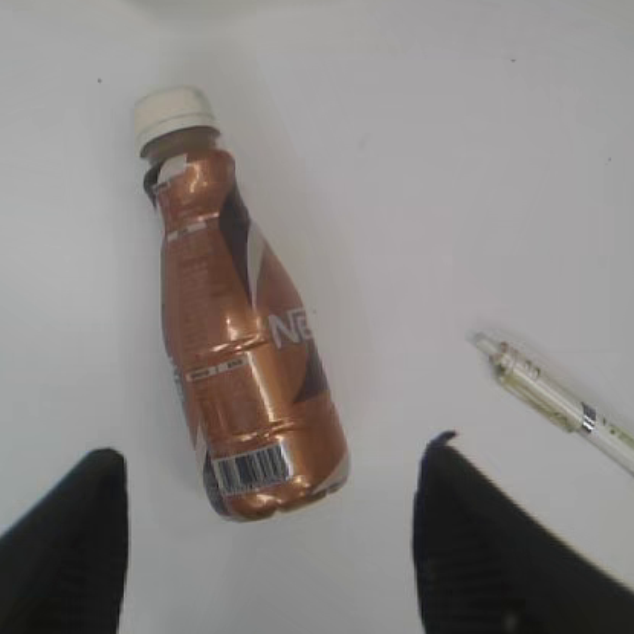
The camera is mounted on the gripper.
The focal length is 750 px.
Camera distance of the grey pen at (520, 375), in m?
0.328m

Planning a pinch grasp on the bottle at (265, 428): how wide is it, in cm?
5.0cm

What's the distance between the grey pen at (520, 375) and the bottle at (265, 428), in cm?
12.8cm

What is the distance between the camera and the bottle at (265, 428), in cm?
26.7cm

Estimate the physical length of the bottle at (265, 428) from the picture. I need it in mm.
162mm

